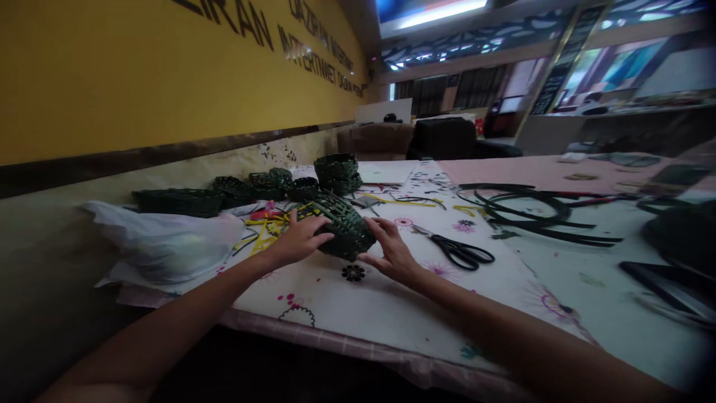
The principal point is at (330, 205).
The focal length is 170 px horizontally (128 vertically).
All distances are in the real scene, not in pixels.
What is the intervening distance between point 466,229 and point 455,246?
0.114 m

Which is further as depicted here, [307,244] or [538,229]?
[538,229]

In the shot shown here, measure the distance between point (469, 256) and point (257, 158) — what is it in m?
1.055

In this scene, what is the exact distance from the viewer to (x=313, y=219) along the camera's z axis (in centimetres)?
29.6

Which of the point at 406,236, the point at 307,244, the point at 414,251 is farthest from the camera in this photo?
the point at 406,236

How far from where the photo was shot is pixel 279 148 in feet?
3.734

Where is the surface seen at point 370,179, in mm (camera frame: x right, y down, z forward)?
(203, -175, 892)

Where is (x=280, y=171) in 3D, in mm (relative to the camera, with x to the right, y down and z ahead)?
(-285, -249, 989)

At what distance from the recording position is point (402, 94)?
4.255 meters

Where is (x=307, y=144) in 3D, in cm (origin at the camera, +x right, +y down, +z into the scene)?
(-19.8, -68.8, 149.2)

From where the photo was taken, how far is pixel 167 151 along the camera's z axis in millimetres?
1806

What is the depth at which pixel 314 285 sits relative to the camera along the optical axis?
362 mm

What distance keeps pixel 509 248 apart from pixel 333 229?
415 mm

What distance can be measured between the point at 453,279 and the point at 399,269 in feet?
0.505

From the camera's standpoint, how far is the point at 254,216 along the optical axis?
2.239 ft

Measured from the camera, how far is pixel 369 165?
109.3 cm

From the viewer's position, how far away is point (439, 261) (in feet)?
1.250

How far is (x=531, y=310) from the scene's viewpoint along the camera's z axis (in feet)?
0.895

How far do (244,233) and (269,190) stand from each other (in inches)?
10.55

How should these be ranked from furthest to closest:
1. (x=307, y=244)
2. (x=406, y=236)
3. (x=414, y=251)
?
(x=406, y=236)
(x=414, y=251)
(x=307, y=244)

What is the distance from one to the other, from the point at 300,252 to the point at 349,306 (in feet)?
0.557

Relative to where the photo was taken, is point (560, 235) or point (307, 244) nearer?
point (307, 244)
